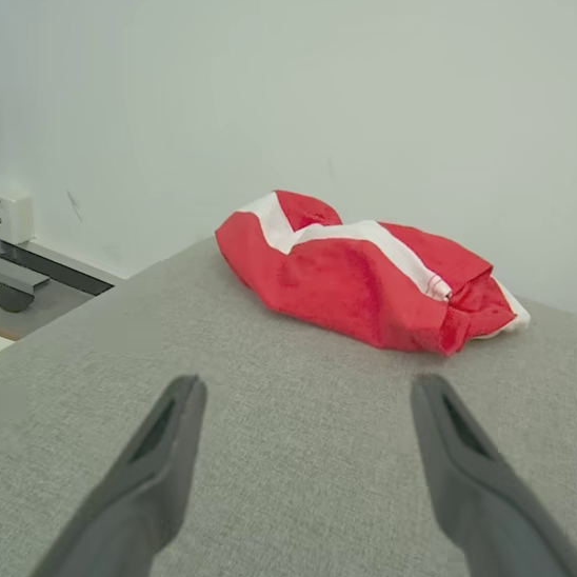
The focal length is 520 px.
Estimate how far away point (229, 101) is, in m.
0.741
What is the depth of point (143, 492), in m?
0.072
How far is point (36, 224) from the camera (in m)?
1.004
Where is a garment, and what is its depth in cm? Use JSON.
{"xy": [360, 278], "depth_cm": 34.8}
